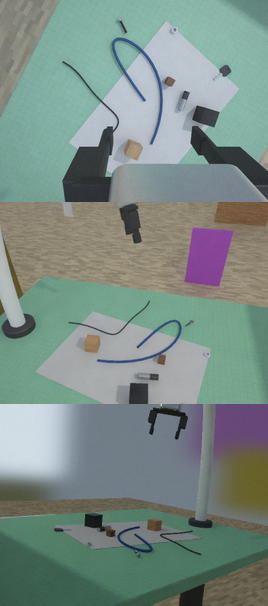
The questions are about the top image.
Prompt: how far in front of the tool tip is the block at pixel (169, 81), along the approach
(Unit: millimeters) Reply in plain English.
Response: Ignoring sideways offset, the block at pixel (169, 81) is ahead of the fingertips along the gripper's axis by 289mm.

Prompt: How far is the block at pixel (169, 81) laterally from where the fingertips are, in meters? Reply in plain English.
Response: Lining my fingers up with the block at pixel (169, 81) takes a sideways move of 0.080m right.

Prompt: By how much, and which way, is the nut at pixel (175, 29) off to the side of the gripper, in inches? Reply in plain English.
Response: The left/right displacement of the nut at pixel (175, 29) relative to the tool tip is 3.7in right.

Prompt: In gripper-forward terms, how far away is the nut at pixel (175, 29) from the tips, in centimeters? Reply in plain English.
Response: In the gripper's forward direction, the gap from the tips to the nut at pixel (175, 29) measures 32.8cm.

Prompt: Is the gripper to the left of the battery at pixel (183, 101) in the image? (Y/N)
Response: Y

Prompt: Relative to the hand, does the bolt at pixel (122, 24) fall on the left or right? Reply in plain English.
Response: The bolt at pixel (122, 24) lies to the gripper's left.

